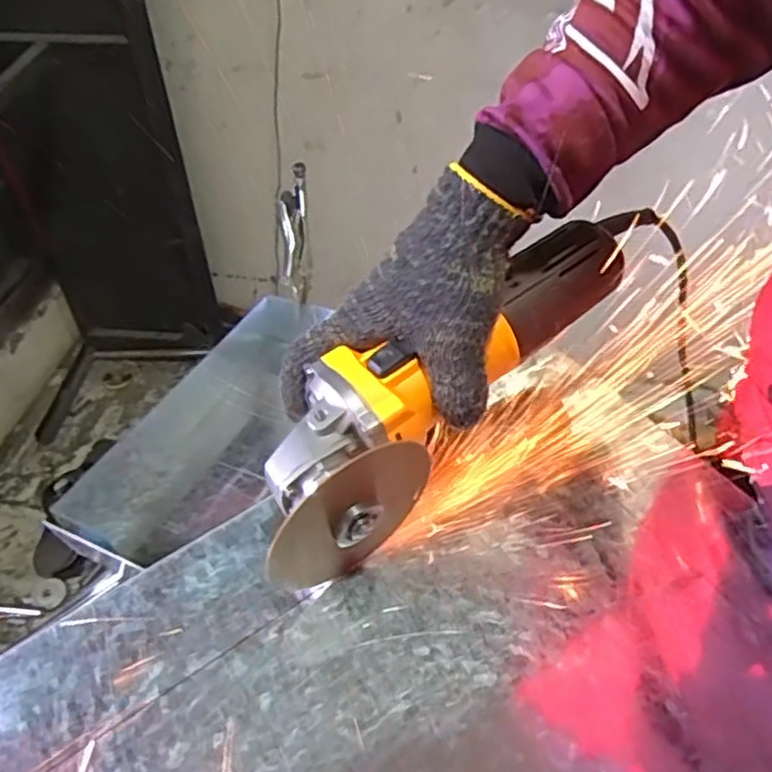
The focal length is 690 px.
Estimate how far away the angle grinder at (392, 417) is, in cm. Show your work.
Endpoints: (598, 223), (271, 581)
Actual size ≈ 29.1 cm
Apparent size = √((598 - 271)² + (581 - 223)²) = 485 px
Distance from the camera = focal length × actual size / apparent size = 690 × 29.1 / 485 = 41.4 cm
